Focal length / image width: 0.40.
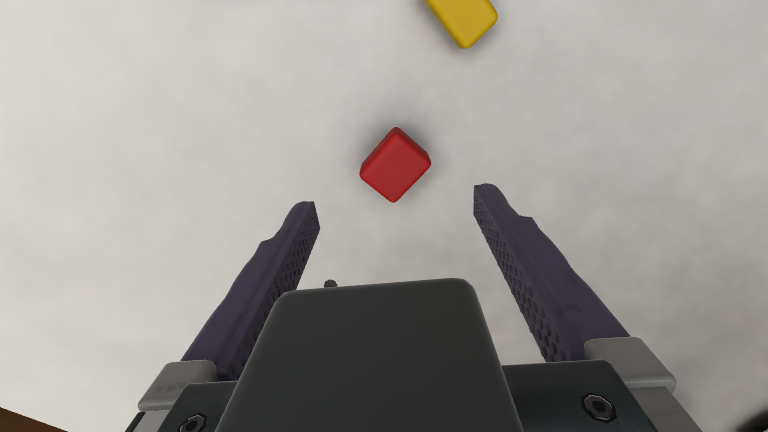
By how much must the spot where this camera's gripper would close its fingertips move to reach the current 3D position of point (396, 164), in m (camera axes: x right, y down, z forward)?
(0.005, -0.036, 0.085)

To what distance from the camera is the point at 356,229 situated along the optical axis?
1.029 feet

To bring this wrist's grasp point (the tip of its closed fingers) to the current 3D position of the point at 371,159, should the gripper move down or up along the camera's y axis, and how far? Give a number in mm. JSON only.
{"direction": "up", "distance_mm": 40}

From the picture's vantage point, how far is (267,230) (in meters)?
0.315

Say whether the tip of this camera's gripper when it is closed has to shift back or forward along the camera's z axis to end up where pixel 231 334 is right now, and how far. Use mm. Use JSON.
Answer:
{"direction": "back", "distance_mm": 80}

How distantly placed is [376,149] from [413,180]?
0.039 m

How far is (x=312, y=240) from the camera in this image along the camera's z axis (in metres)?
0.157

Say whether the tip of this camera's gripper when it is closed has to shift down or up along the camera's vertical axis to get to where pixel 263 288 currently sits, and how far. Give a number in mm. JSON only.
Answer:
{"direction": "down", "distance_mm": 28}

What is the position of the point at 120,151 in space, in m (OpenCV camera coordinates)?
(-0.227, -0.056, 0.281)

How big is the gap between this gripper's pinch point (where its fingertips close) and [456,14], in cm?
14.4

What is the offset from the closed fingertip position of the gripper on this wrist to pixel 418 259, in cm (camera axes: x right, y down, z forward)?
(3.0, 4.8, 16.0)

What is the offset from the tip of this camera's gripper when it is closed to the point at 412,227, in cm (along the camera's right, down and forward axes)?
(2.2, 1.5, 14.4)

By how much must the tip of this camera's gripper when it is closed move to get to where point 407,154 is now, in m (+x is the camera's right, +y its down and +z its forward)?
(0.013, -0.043, 0.081)

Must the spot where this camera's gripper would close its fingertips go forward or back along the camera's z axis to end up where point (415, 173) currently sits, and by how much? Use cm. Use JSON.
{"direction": "forward", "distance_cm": 8.8}

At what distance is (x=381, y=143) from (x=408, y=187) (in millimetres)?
41

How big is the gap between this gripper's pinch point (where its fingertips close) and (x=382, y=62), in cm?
13.8

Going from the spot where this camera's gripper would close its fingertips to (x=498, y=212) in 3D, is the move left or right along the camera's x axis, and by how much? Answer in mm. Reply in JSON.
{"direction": "right", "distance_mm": 42}

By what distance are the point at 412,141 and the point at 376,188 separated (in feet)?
0.155

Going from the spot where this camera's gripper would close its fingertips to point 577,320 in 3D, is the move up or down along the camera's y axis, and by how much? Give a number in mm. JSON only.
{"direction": "down", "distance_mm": 30}

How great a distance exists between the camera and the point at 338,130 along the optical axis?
0.271 m
